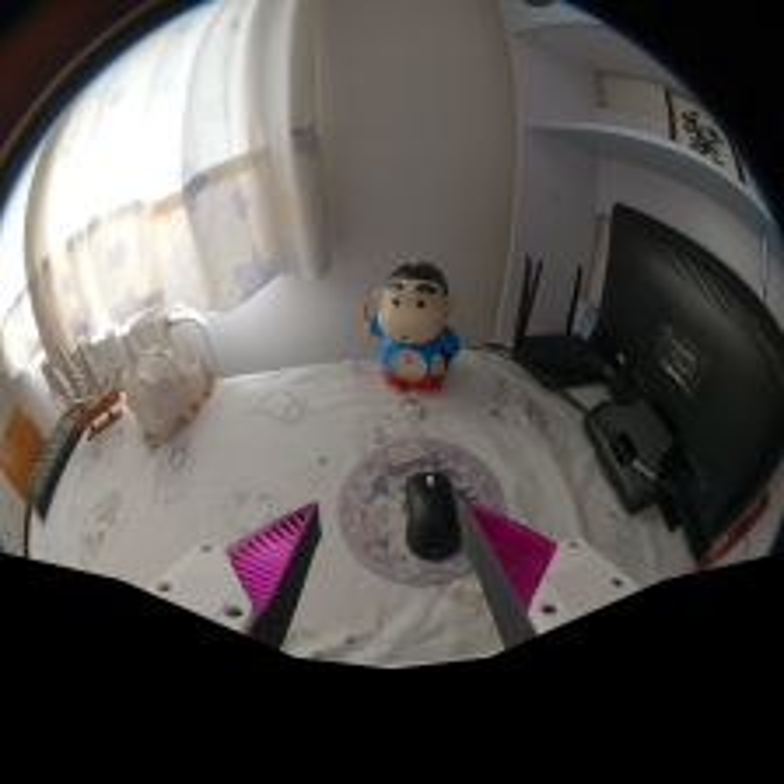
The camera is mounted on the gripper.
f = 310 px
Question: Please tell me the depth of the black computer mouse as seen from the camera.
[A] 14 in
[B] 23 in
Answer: A

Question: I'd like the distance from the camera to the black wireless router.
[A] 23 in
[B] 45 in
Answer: A

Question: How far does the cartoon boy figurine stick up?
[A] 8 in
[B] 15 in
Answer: A

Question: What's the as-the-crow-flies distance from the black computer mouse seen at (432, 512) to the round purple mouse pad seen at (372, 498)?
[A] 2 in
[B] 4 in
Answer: B

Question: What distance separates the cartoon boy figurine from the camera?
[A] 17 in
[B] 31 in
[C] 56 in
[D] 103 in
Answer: A

